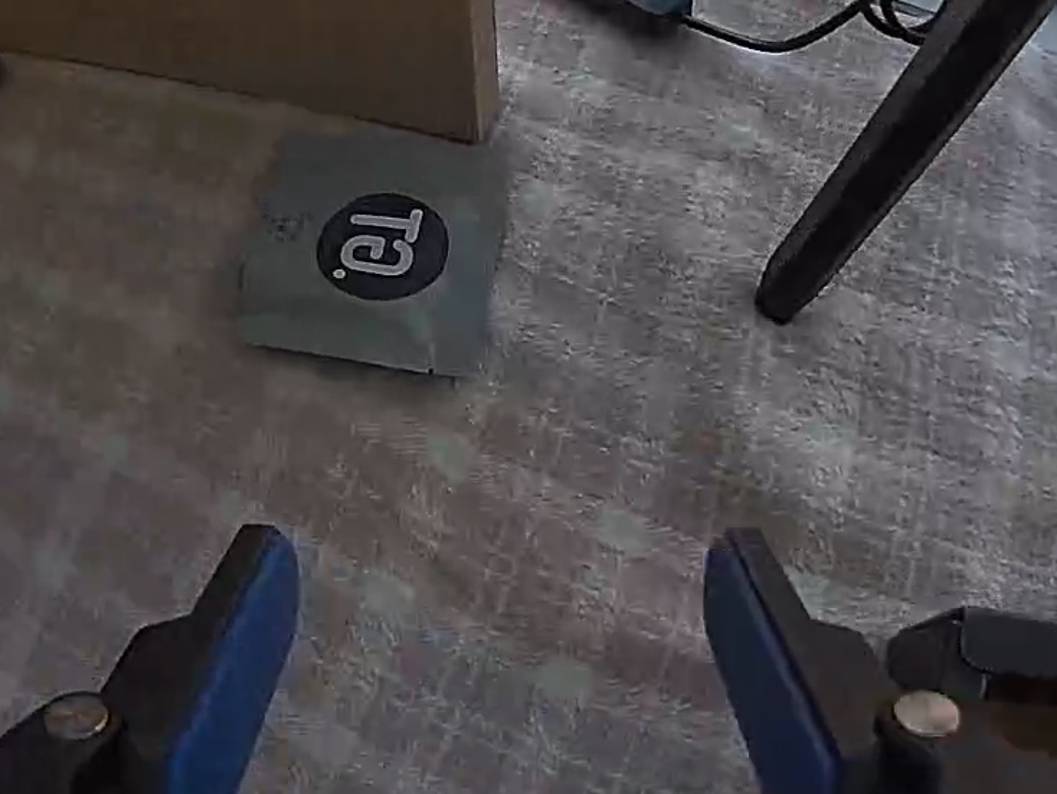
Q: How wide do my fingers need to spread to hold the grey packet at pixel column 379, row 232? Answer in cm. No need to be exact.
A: ~7 centimetres.
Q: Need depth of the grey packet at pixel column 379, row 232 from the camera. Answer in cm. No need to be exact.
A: ~25 centimetres.
